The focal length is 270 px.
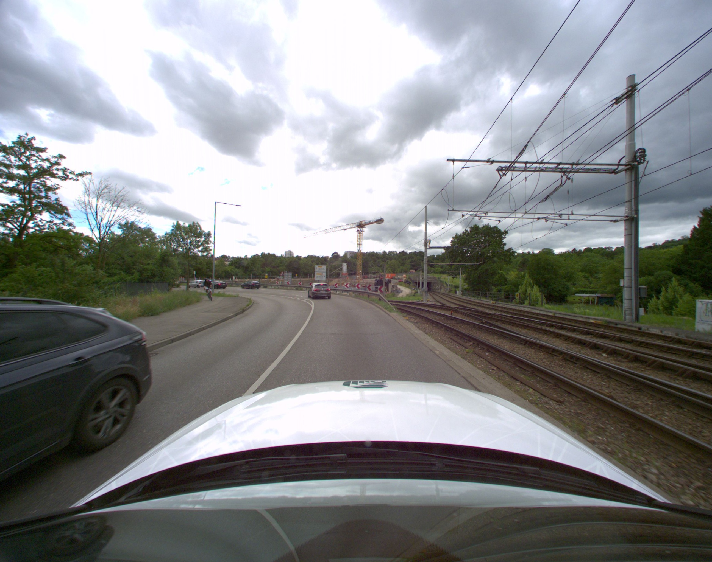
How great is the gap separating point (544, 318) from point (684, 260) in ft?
202

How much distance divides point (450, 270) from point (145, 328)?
80.3 m

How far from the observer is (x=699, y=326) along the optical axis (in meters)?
10.2

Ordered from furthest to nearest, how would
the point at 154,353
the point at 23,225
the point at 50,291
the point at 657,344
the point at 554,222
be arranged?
1. the point at 23,225
2. the point at 554,222
3. the point at 50,291
4. the point at 657,344
5. the point at 154,353

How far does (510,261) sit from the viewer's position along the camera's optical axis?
239 ft

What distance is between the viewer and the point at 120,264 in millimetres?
21170

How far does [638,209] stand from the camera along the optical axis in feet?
39.2

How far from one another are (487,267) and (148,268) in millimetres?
66103

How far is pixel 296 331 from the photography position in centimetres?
904

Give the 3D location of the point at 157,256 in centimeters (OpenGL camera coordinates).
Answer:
(-1715, 186, -2243)

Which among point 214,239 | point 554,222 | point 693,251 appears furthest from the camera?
point 693,251

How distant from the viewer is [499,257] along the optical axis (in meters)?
69.6

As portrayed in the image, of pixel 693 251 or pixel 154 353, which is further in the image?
pixel 693 251

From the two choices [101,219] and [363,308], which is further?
[101,219]

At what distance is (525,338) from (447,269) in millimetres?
73705

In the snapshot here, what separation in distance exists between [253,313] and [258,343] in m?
8.36

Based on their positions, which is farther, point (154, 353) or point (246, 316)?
point (246, 316)

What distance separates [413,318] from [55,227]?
29.2 m

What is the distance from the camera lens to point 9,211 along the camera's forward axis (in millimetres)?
17438

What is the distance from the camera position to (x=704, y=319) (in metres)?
10.1

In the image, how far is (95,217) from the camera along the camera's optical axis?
20.7 meters

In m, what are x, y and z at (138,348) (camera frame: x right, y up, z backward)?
(-2.53, -0.78, -3.04)

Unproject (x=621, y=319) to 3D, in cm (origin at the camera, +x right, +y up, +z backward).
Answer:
(1231, -187, -1261)
